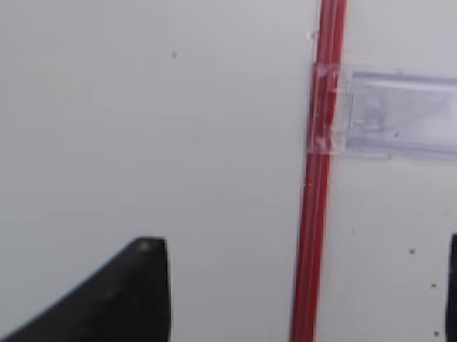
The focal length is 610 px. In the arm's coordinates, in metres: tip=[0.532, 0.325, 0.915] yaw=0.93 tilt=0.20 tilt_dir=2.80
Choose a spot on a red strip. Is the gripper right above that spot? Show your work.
Red strip: pixel (322, 169)
Where the gripper would land: (324, 143)
Offset right in the picture ≈ -0.001 m
Offset up in the picture ≈ -0.011 m
Picture right, in the arm's axes = (cos(yaw), sin(yaw)) = (cos(0.93), sin(0.93)) = (0.598, 0.802)
Picture up, in the arm's axes = (-sin(yaw), cos(yaw)) = (-0.802, 0.598)
Move = offset right × picture right + offset up × picture up = -0.001 × (0.598, 0.802) + (-0.011) × (-0.802, 0.598) = (0.008, -0.007) m
Target = tip + move = (0.532, 0.325) + (0.008, -0.007) = (0.540, 0.318) m
Length of the move = √(0.008² + (-0.007)²) = 0.011 m
Lined up (within 0.02 m)? 0.011 < 0.02, so yes
